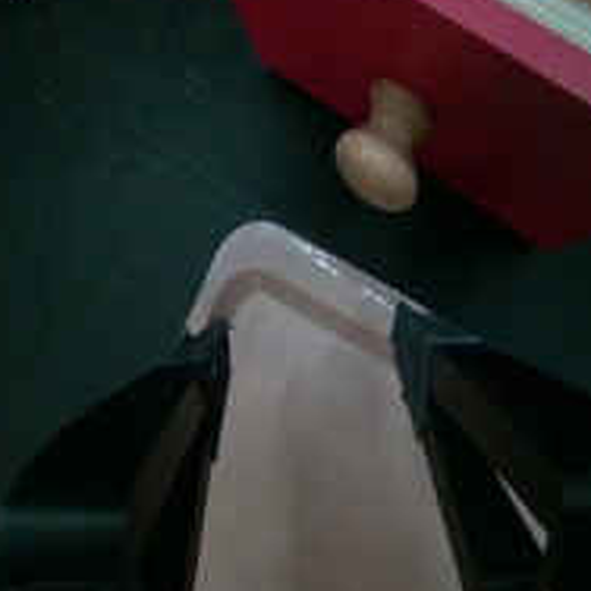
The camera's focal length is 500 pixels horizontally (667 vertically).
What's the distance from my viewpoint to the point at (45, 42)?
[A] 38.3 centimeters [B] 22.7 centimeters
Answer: B
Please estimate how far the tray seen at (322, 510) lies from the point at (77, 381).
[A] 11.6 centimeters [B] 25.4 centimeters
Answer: A
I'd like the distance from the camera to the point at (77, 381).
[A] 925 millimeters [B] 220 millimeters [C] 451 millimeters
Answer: B
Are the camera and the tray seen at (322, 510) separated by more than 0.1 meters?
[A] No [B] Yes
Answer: B
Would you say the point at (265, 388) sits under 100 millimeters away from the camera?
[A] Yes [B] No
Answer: B
